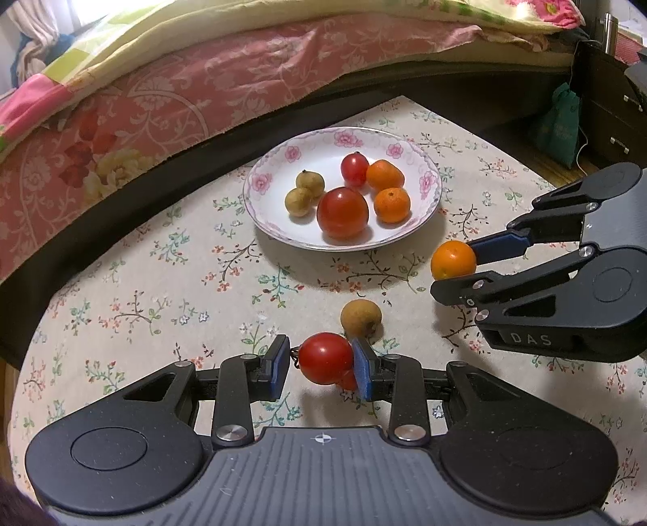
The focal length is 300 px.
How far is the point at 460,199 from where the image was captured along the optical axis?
0.285m

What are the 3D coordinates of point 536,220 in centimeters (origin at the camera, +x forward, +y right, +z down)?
(14.7, 13.0, -3.2)

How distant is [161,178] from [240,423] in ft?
1.057

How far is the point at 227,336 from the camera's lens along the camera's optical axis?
0.222 meters

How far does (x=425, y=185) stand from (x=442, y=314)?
124 millimetres

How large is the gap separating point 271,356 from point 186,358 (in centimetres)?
12.6

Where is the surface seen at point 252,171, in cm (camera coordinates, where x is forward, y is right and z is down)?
(28.8, -7.0, -10.3)

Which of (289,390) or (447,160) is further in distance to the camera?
(447,160)

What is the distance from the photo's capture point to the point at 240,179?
13.24 inches

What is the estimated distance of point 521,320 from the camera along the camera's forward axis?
0.101 m

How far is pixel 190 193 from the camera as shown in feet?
1.102

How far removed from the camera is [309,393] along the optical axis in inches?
7.57

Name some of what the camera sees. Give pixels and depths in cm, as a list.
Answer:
- loose longan (361, 319): 19.9 cm
- green bag (559, 125): 70.5 cm
- red tomato (325, 357): 14.5 cm
- orange (452, 261): 18.2 cm
- floral cloth (161, 283): 25.8 cm
- white flowered plate (323, 149): 32.5 cm

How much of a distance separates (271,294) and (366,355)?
132 mm

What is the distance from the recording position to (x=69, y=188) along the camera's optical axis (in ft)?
0.783

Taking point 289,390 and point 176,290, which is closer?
point 289,390

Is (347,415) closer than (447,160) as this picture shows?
Yes

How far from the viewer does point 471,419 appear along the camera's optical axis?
0.059 meters
